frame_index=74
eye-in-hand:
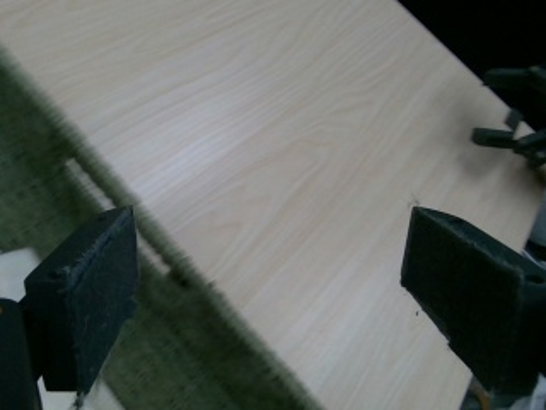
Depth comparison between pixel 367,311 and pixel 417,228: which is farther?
pixel 367,311

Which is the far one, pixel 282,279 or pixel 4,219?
pixel 282,279

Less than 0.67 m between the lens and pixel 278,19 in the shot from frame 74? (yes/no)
yes

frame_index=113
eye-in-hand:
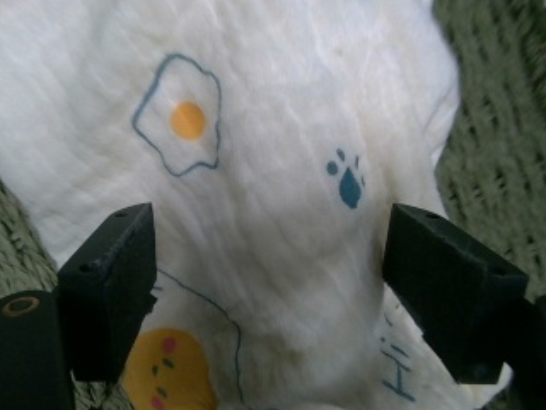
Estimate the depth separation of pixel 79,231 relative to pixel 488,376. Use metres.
0.022

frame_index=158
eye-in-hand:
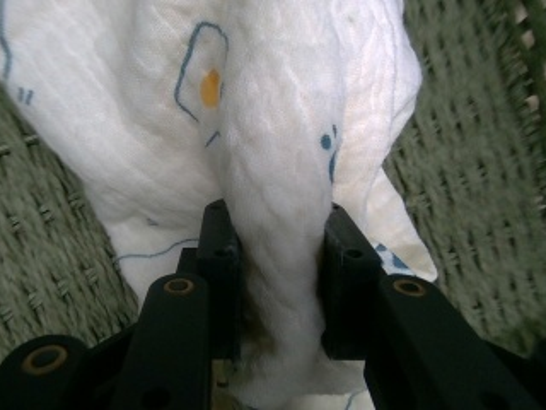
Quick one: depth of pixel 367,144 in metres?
0.103

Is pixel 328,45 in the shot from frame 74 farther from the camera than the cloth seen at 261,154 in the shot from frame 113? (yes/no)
yes

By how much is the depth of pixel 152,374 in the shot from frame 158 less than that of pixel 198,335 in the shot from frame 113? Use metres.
0.045

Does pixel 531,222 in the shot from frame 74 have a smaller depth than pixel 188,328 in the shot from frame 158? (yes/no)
no

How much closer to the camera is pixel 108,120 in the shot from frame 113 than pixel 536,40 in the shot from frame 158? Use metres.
0.058

